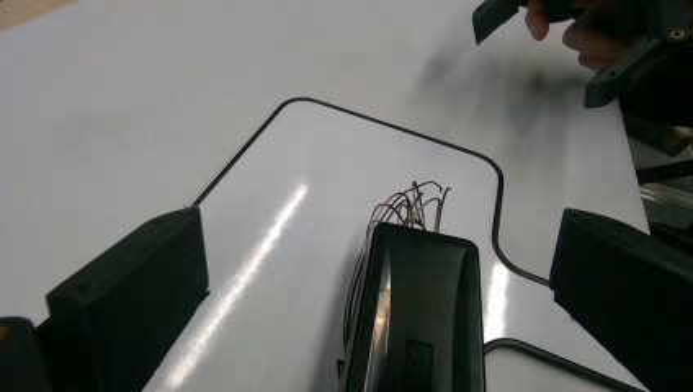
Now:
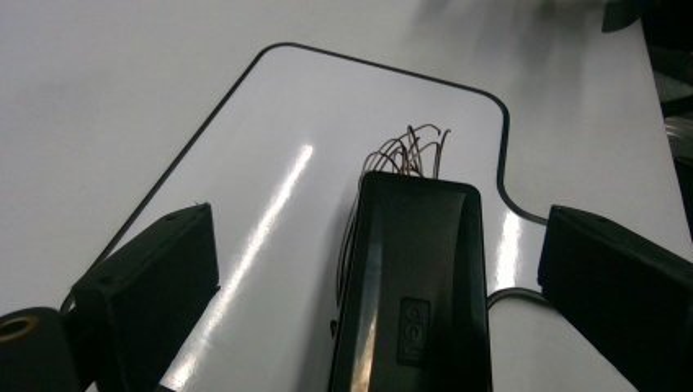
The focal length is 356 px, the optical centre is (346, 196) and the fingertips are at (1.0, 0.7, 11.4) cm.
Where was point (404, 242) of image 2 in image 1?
[410, 289]
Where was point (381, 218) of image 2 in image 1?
[390, 265]
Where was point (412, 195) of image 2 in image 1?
[418, 246]
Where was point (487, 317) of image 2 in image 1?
[484, 362]
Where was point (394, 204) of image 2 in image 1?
[402, 254]
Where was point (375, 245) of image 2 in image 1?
[384, 290]
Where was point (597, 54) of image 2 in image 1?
[579, 128]
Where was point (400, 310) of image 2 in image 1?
[405, 351]
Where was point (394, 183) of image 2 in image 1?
[402, 234]
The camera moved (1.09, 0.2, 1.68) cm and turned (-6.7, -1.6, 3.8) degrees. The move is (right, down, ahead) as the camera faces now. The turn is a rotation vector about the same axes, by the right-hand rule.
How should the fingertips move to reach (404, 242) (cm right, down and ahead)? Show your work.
Match in image 1: (410, 289)
Lens distortion: small
Without the rotation = (410, 289) rotated by (6.7, 1.6, -3.8) degrees = (423, 241)
Shift in x = 423 - 404 = 19 px
Pixels from centre = 423 - 346 = 77 px
Depth = (focal length * move right - pixels from centre * move ahead) / shift = (356 * 1.09 - 77 * 1.68) / 19 = (388.04 - 129.36) / 19 = 258.68 / 19 = 13.6 cm
Right of the camera = (x - centre x) * depth / focal length = (404 - 346) * 13.6 / 356 = 2.2 cm
Down from the camera = (y - centre y) * depth / focal length = (242 - 196) * 13.6 / 356 = 1.8 cm
From the fingertips = (right, down, depth) - fingertips = (2.2, 1.8, 13.6) - (1.0, 0.7, 11.4) = (1.2, 1.1, 2.2) cm
Would the fingertips close on that exact spot? no
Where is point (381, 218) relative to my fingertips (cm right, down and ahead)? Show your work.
Match in image 1: (390, 265)
Lens distortion: small
Without the rotation = (390, 265) rotated by (6.7, 1.6, -3.8) degrees = (402, 219)
Shift in x = 402 - 381 = 21 px
Pixels from centre = 402 - 346 = 56 px
Depth = (focal length * move right - pixels from centre * move ahead) / shift = (356 * 1.09 - 56 * 1.68) / 21 = (388.04 - 94.08) / 21 = 293.96 / 21 = 14.0 cm
Right of the camera = (x - centre x) * depth / focal length = (381 - 346) * 14.0 / 356 = 1.4 cm
Down from the camera = (y - centre y) * depth / focal length = (218 - 196) * 14.0 / 356 = 0.9 cm
From the fingertips = (right, down, depth) - fingertips = (1.4, 0.9, 14.0) - (1.0, 0.7, 11.4) = (0.4, 0.2, 2.6) cm
Would the fingertips close on that exact spot? no
